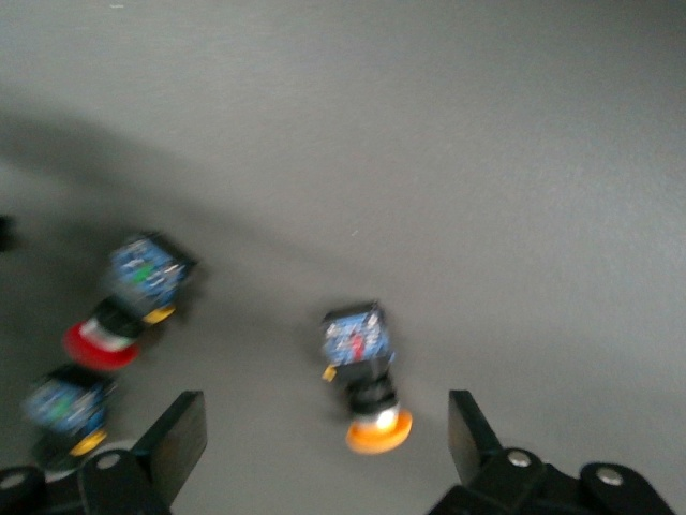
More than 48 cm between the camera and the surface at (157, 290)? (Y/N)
N

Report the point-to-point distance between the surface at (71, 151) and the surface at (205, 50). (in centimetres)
approximately 10.3 cm

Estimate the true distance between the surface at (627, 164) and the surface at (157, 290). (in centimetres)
approximately 27.7 cm

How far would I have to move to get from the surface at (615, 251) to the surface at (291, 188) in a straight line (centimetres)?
approximately 19.4 cm

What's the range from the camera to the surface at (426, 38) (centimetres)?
approximately 23.0 cm

